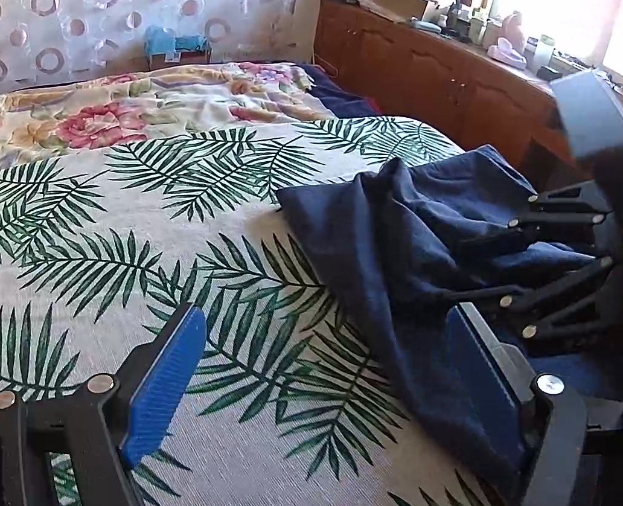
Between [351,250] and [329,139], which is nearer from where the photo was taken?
[351,250]

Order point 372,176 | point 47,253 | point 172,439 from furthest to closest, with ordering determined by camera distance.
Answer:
point 372,176, point 47,253, point 172,439

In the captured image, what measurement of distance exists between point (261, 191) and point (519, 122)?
48.59 inches

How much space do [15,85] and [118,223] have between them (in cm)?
186.1

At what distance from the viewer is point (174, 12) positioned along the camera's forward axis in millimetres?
1497

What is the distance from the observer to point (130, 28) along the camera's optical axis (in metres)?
1.44

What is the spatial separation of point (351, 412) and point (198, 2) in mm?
1989

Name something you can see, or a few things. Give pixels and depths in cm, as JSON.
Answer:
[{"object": "floral blanket", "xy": [141, 110], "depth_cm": 91.4}, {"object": "crumpled navy blue garment", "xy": [413, 243], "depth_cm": 22.8}, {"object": "bed", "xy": [105, 243], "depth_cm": 23.2}, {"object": "wooden cabinet", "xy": [443, 86], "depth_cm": 138.0}]

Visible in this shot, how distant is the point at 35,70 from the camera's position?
4.232ft

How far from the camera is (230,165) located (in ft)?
1.06

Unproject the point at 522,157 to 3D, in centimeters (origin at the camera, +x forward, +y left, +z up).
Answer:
(118.8, -78.3, 33.9)

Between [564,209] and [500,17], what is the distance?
174.7 cm

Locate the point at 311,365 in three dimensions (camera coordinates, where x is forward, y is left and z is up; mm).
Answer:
(199, 0, -62)

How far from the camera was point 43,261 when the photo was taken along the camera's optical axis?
0.680 ft

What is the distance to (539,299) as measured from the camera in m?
0.16

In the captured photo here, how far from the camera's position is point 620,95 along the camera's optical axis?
3.271 feet

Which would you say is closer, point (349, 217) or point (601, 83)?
point (601, 83)

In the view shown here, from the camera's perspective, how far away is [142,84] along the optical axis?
100.2cm
